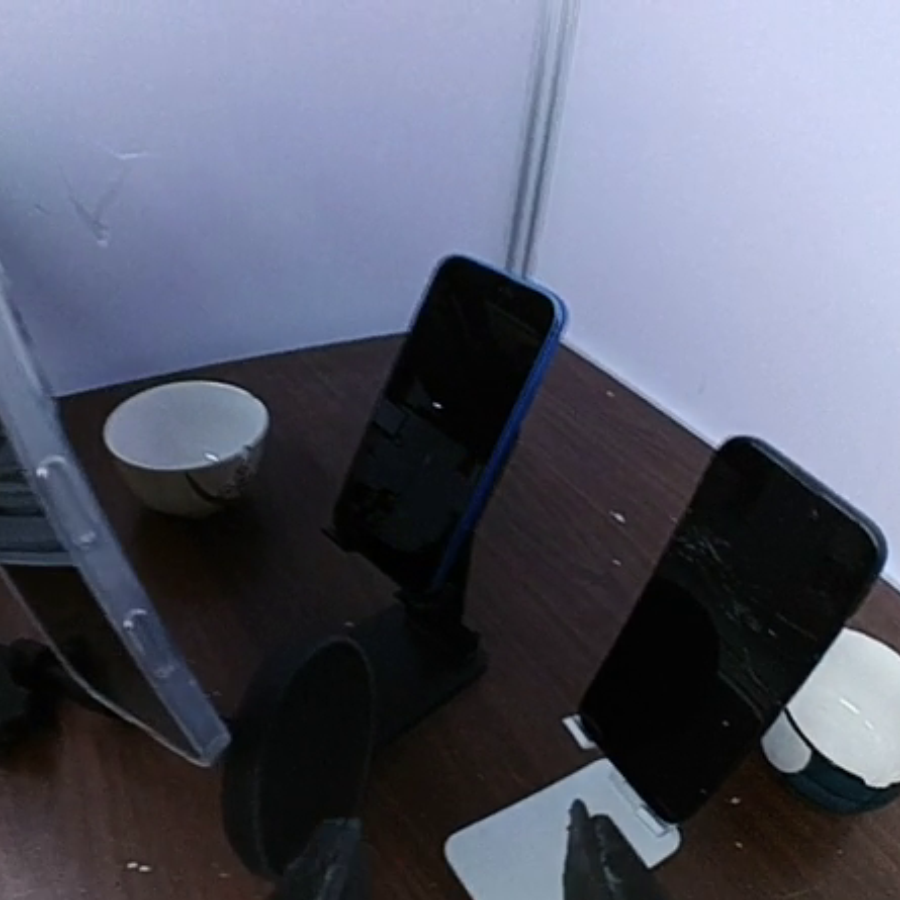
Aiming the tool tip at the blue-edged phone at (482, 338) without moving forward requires one centimetre to the right and three centimetres up.
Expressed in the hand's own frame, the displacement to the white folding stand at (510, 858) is two centimetres to the right, nineteen centimetres down and thirteen centimetres forward.
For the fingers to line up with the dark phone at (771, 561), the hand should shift ten centimetres to the right.
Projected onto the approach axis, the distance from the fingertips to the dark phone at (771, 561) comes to eleven centimetres.
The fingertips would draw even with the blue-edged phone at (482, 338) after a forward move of twenty-two centimetres.
